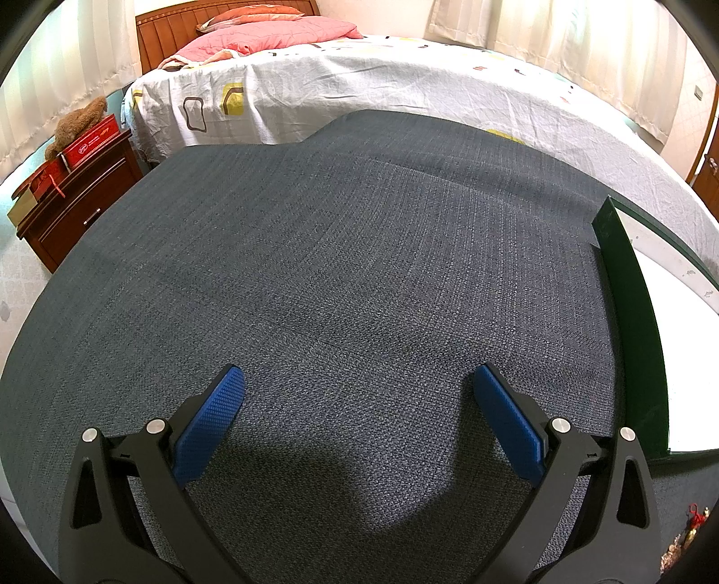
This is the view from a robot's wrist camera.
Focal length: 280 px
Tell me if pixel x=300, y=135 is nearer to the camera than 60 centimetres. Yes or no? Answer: yes
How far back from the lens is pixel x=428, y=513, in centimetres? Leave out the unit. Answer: 7.7
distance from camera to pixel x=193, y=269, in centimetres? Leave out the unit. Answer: 14.6
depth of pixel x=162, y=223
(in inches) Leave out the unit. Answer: 6.9
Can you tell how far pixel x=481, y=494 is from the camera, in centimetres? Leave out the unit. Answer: 8.0
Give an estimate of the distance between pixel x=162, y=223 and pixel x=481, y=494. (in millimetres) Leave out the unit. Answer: 262
